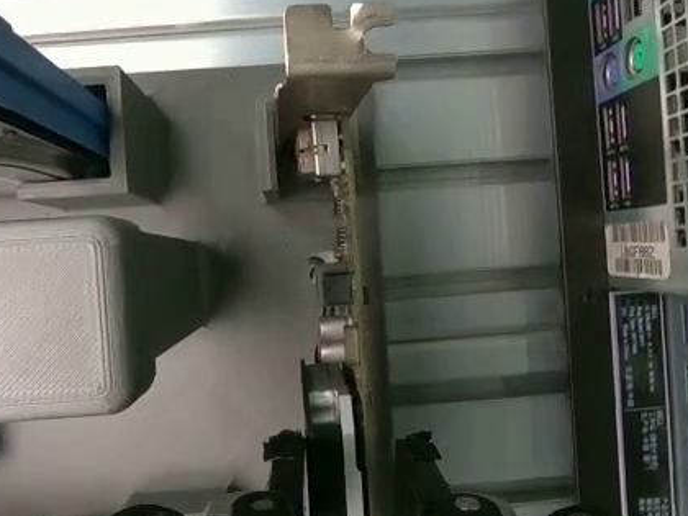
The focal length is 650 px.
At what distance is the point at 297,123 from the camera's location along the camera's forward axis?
0.497 ft

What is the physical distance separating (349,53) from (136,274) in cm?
5.1

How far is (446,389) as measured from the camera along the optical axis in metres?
0.240

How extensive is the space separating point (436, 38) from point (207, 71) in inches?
3.32

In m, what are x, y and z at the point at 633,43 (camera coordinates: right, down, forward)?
(0.088, -0.066, 0.200)

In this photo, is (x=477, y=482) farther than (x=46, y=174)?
Yes

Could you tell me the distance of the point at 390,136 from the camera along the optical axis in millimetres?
237

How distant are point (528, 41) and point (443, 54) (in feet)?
0.104

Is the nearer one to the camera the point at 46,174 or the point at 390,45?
the point at 46,174

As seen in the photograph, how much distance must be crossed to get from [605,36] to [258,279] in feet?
0.468

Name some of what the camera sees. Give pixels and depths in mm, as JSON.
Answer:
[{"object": "silver bracket", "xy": [338, 40], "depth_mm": 110}, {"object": "grey block", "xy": [33, 312], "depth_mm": 88}, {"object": "tray", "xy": [205, 400], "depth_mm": 229}, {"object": "gpu", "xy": [344, 302], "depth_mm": 154}]

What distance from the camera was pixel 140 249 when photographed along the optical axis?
103 millimetres

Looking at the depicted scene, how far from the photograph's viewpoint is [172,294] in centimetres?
15.1

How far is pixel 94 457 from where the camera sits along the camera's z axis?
226 millimetres

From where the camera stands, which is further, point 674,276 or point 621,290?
point 621,290

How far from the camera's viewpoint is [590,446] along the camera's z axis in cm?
22.7

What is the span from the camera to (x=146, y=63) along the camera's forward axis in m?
0.233

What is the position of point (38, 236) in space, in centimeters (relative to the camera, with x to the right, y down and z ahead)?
(-4.3, -0.3, 8.8)
